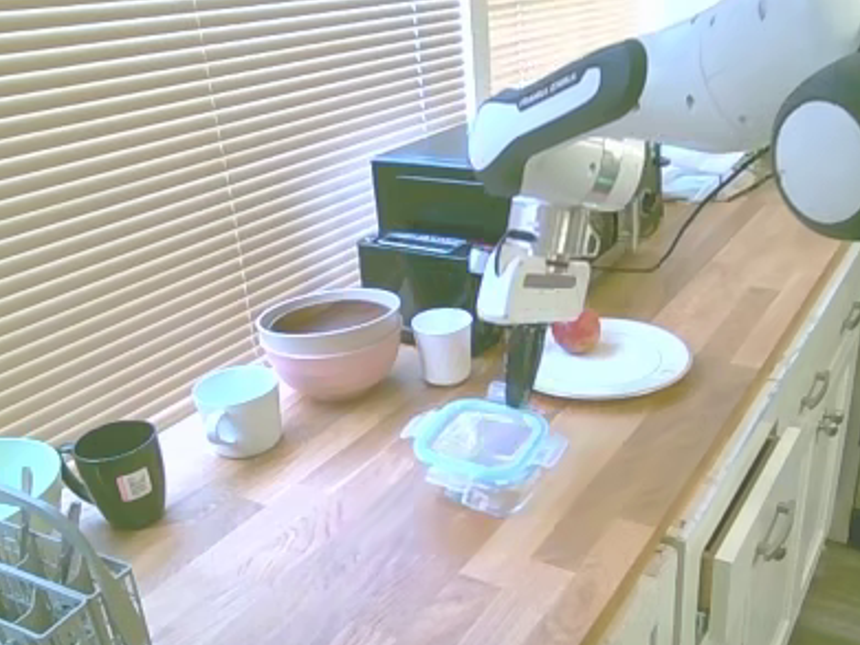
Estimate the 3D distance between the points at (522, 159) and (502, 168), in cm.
2.5
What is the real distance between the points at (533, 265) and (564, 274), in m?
0.083
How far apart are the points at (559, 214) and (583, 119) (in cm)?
22.6
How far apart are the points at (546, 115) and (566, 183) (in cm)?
9.9
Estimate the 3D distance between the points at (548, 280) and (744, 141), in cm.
34.6
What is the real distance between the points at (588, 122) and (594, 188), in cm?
14.6
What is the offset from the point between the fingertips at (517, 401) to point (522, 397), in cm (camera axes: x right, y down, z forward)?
0.4, -0.5, -1.3
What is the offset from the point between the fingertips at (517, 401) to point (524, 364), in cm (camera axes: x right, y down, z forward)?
0.6, -4.2, -2.6
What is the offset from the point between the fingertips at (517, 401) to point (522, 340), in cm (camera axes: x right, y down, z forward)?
0.4, -6.9, -3.3
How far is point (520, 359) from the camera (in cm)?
96.3
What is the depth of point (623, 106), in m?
0.648
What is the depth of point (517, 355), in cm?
96.3
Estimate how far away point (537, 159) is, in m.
0.764
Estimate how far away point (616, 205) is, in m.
0.846
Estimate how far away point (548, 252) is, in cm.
91.1
